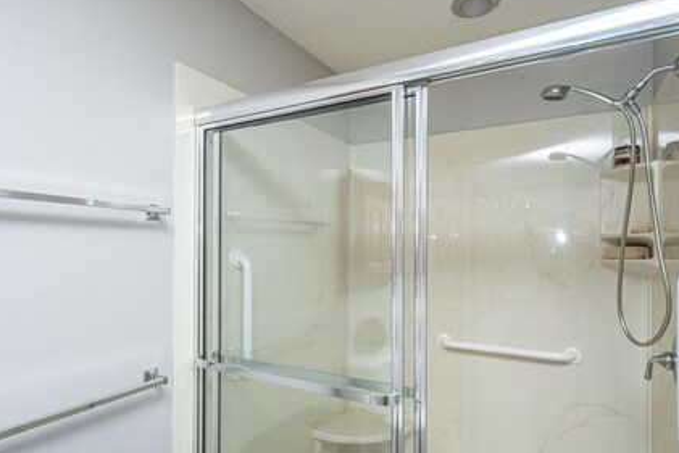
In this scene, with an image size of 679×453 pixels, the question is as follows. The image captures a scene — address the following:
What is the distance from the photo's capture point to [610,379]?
5.42 ft

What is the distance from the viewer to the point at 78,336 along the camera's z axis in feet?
3.14

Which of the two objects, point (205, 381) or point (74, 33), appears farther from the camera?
point (205, 381)

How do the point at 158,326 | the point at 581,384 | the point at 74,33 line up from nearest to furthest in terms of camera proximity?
the point at 74,33 < the point at 158,326 < the point at 581,384

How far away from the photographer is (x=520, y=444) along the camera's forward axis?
1792 millimetres

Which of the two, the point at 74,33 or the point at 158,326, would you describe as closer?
the point at 74,33

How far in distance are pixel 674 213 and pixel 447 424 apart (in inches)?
53.5

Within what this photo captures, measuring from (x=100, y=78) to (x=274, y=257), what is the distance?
0.72 metres

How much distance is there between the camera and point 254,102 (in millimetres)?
1210

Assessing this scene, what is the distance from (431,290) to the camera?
2.00 meters

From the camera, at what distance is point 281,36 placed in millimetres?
1763

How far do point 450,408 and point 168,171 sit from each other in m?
1.71

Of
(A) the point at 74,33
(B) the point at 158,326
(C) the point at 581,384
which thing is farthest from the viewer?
(C) the point at 581,384

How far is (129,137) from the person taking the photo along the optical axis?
111cm

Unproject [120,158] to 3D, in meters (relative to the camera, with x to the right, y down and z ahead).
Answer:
(-0.61, -0.19, 1.08)

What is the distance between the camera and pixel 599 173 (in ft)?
5.55

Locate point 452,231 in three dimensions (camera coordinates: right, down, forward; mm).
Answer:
(565, 29, 1979)

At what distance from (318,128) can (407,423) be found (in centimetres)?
90

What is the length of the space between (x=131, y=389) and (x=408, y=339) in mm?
773

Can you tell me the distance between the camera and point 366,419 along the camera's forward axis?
3.65ft

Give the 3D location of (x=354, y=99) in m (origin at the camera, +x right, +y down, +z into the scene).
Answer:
(0.04, -0.35, 1.08)

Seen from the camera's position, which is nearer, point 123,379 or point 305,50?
point 123,379

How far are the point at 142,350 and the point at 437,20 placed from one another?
1.63 m
